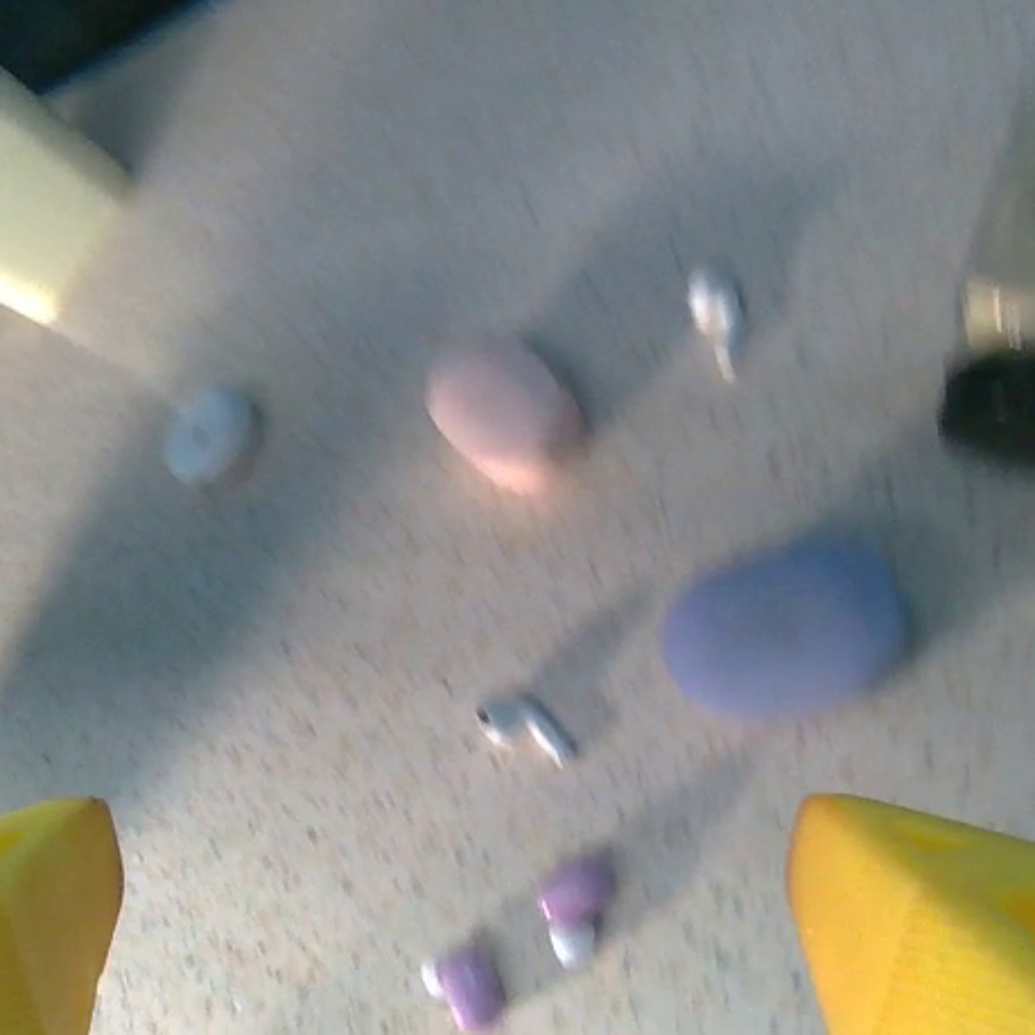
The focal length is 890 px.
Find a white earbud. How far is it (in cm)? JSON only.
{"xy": [523, 728], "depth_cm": 27.1}
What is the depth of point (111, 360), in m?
0.518
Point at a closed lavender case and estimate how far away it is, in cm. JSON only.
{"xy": [787, 624], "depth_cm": 21.6}
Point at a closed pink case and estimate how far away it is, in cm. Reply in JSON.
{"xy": [505, 412], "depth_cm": 29.4}
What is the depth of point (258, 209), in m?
0.481
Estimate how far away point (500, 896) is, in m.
0.263
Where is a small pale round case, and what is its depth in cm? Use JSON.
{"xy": [211, 432], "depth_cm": 39.9}
